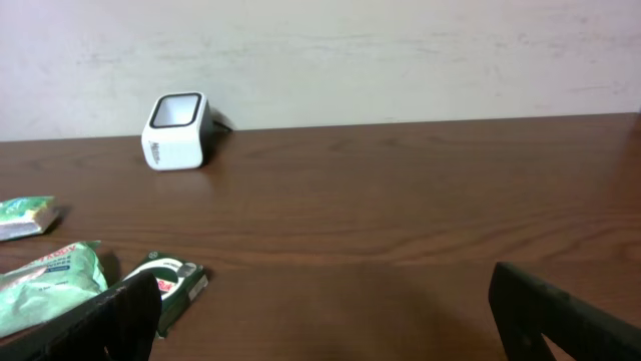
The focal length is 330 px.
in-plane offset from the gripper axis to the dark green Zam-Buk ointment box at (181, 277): left by 0.12 m and down by 0.13 m
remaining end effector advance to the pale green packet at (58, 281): 0.14 m
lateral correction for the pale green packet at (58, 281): left
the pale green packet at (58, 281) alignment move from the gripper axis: left by 0.22 m and down by 0.12 m
